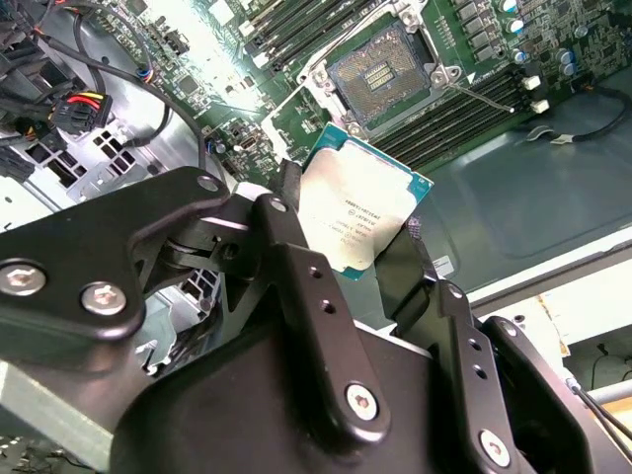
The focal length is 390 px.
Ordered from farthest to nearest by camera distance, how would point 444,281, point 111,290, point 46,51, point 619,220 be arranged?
point 46,51
point 619,220
point 444,281
point 111,290

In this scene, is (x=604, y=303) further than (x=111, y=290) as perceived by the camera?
Yes

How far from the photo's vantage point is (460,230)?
0.258m

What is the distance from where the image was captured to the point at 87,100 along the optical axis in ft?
0.845

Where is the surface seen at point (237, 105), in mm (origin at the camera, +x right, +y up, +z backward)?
(-59, 99, -299)

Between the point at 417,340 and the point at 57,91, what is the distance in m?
0.246

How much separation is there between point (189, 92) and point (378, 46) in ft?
0.470

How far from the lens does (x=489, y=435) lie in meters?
0.069

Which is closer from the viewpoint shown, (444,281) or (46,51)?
(444,281)

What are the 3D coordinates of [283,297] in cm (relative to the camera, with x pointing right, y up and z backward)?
(-0.6, -1.3, -8.1)

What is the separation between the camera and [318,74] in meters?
0.278

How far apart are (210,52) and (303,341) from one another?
266 mm

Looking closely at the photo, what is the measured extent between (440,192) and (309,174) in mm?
192

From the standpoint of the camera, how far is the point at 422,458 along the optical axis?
0.218 ft

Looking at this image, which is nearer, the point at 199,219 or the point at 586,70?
the point at 199,219

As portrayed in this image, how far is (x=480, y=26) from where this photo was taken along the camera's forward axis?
257 mm

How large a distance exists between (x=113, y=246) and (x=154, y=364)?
10.54 inches

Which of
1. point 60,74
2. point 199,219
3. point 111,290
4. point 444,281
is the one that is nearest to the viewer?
point 111,290

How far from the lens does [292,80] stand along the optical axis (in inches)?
11.29

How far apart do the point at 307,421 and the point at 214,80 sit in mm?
278

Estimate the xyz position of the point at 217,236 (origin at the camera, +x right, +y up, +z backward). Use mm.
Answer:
(-25, 0, -103)

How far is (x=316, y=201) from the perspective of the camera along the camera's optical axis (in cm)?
14.3

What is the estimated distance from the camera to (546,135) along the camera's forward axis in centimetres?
27.8
